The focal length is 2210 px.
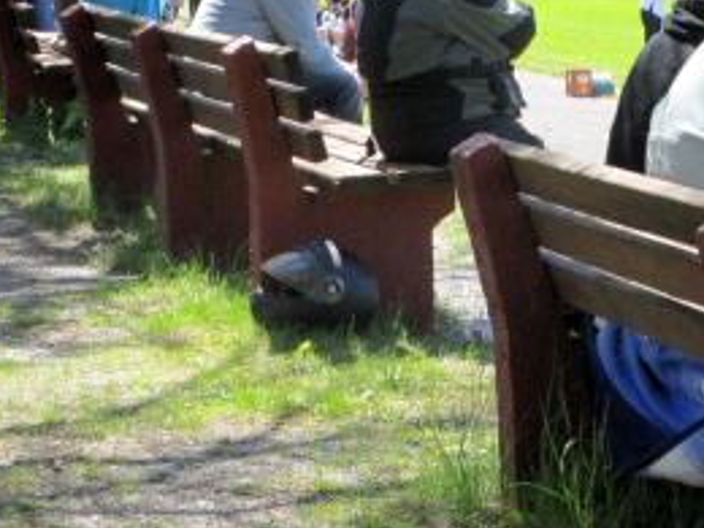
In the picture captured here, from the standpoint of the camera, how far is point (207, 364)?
272 inches

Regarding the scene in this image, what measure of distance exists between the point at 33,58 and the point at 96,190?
219 centimetres

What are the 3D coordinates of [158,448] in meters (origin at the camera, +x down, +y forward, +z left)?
(0.49, 5.99, 0.52)

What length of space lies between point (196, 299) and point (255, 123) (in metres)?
0.77

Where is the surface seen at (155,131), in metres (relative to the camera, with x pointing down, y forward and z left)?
(-0.50, 8.42, 0.75)

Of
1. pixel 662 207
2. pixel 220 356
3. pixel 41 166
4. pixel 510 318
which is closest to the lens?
pixel 662 207

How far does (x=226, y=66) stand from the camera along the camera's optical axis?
7.36 metres

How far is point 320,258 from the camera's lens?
708 centimetres

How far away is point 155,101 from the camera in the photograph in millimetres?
8385

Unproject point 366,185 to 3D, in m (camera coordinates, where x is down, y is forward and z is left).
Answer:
(-0.25, 7.17, -0.05)

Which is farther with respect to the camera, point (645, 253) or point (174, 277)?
point (174, 277)

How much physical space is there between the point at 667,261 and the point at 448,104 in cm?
311

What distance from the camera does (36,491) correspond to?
5565mm

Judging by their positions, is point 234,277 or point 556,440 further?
point 234,277

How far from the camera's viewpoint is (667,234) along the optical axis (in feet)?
14.1

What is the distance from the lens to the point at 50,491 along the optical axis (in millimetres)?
5568

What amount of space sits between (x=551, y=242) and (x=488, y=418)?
1286 mm

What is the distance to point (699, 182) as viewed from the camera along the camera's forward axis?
4614 mm

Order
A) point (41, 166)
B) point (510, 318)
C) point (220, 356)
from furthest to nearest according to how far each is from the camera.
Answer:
point (41, 166) > point (220, 356) > point (510, 318)

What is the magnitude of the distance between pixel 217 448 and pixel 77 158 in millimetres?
5375

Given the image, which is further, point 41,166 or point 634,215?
point 41,166

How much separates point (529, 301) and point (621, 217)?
0.61 m

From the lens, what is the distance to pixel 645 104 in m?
5.63
